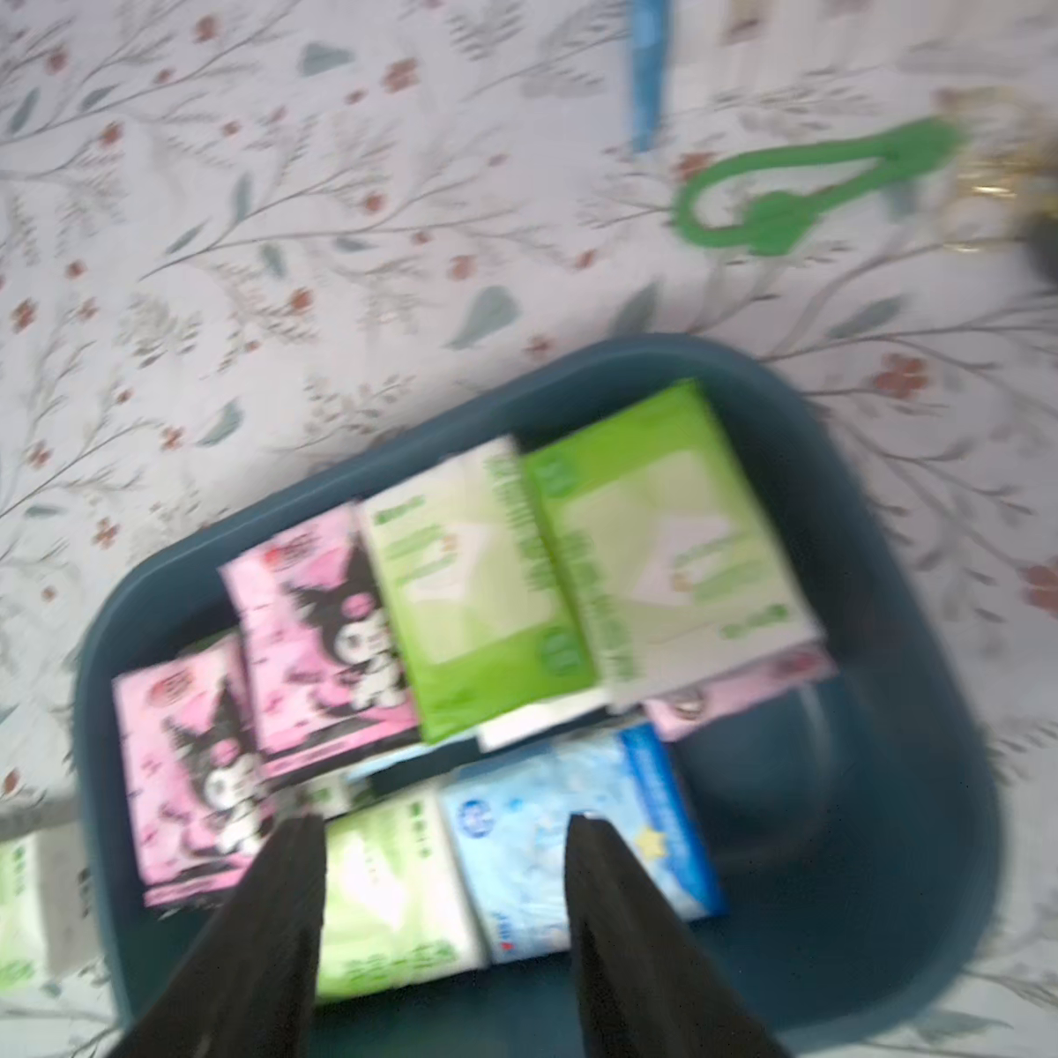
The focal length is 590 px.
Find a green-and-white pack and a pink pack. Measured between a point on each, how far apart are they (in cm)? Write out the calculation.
Green-and-white pack: pixel (675, 567), depth ≈ 15.7 cm
Pink pack: pixel (335, 703), depth ≈ 17.6 cm
Gap in the image plane ≈ 10.1 cm
Depth gap = 17.6 − 15.7 = 1.9 cm
Total distance = √(gap in the image plane² + depth gap²) = √(10.1² + 1.9²) = 10.3 cm
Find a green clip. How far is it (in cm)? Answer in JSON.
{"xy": [911, 148], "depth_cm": 20.9}
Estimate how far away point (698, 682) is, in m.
0.152
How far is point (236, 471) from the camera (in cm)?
27.5
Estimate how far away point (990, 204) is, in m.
0.201
